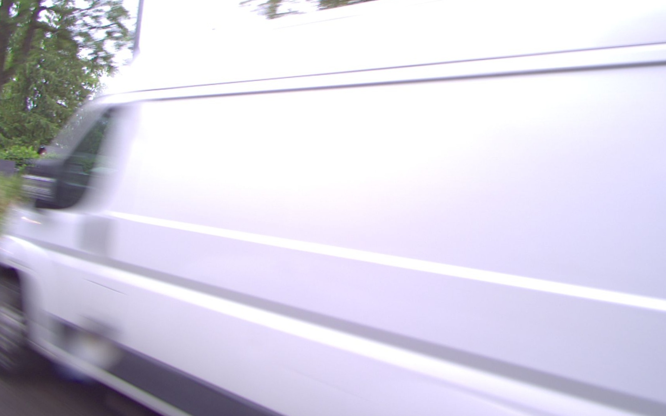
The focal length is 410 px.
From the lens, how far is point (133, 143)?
245cm

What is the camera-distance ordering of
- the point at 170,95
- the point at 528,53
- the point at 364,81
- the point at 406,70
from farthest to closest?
1. the point at 170,95
2. the point at 364,81
3. the point at 406,70
4. the point at 528,53

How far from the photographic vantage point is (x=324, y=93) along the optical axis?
1840 millimetres

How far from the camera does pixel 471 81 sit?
53.4 inches

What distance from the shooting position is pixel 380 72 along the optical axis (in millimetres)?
1696

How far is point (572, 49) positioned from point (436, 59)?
1.45 ft

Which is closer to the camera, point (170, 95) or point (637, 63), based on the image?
point (637, 63)

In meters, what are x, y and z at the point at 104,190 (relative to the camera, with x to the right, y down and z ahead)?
(-1.37, -0.10, 2.48)

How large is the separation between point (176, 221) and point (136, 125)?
2.42ft

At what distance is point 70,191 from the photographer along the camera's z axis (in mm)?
2782

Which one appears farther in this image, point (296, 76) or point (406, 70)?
point (296, 76)

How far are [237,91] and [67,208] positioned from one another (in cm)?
158

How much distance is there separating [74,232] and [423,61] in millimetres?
2368

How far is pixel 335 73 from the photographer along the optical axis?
1784 millimetres

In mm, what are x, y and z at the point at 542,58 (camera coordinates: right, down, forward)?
(628, -430, 1225)

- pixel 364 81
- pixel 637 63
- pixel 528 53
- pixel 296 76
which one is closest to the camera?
pixel 637 63

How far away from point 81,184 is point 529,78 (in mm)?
2649

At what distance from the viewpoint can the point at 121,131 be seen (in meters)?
2.50

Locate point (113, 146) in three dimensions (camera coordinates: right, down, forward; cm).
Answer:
(-132, -36, 249)

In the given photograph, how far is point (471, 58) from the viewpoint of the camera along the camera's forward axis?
1.38m

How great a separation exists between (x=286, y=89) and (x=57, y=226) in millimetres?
1931

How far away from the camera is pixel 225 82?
7.06 ft

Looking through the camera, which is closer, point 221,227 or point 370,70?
point 370,70
